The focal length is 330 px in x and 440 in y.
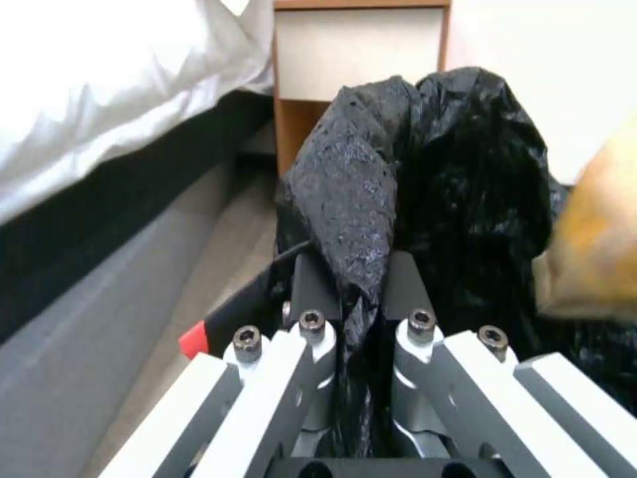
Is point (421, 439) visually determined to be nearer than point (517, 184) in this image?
Yes

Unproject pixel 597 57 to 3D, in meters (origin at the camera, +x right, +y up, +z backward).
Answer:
(0.738, 0.370, -0.857)

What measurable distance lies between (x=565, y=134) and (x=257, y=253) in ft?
3.025

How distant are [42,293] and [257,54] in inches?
19.44

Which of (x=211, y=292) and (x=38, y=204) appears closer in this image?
(x=38, y=204)

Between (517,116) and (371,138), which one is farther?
(517,116)

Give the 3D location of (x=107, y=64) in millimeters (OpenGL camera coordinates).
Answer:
(-255, 161, -388)

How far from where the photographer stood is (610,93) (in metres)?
0.876

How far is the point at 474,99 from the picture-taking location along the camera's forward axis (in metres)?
0.171

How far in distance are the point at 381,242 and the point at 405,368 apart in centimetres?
3.0

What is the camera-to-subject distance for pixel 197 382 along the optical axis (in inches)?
3.05

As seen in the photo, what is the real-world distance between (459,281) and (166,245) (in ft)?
1.964

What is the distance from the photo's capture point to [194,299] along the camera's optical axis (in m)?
0.730

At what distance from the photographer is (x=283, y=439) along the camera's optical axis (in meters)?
0.073

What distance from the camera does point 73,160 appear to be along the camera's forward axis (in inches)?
14.72

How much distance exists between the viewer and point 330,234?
0.109 metres

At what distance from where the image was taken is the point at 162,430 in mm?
67

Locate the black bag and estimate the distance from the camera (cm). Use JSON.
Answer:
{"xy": [359, 200], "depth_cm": 11.3}
